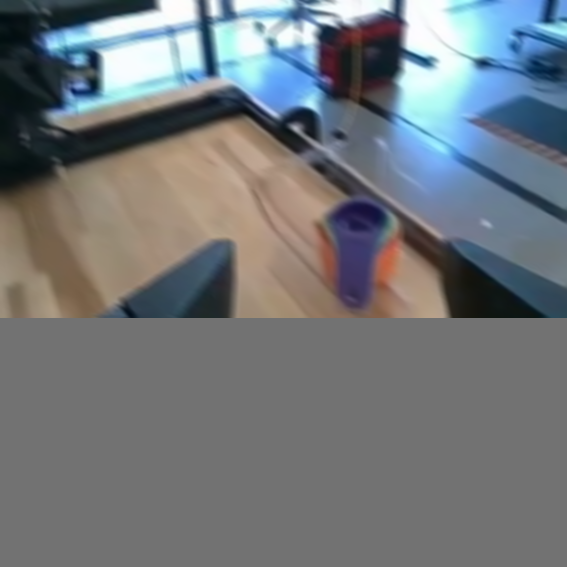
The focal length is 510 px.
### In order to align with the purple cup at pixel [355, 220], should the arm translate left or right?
right

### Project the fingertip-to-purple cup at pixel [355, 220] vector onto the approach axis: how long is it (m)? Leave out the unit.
0.374

